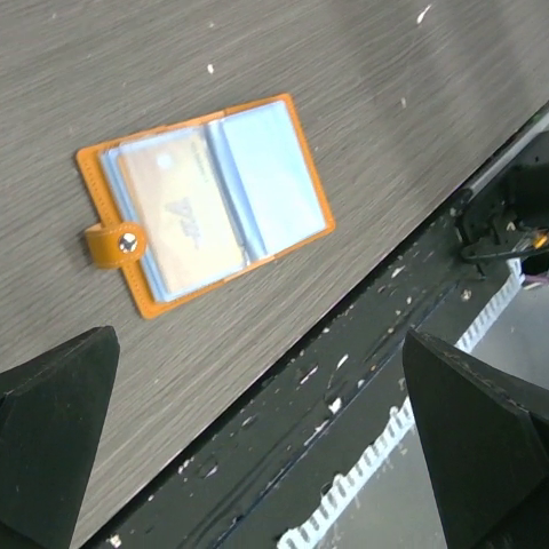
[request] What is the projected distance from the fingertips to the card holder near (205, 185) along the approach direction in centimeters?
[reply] Around 15.8 centimetres.
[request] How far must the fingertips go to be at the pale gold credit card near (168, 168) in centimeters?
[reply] Around 17.4 centimetres.
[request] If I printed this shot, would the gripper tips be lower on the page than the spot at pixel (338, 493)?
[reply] No.
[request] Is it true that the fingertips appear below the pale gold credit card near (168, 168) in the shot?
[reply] Yes.
